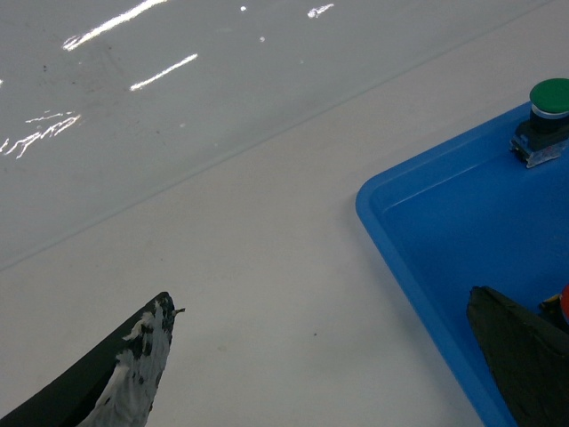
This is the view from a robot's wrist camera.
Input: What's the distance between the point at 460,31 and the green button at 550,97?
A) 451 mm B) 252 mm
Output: B)
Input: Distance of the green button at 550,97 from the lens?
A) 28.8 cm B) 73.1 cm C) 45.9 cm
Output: A)
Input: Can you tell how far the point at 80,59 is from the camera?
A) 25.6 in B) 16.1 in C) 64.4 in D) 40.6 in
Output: B)
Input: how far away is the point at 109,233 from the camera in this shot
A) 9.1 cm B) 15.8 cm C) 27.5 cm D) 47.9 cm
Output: D)
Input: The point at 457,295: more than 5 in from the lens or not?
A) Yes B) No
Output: A)
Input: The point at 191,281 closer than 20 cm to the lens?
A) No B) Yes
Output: A)
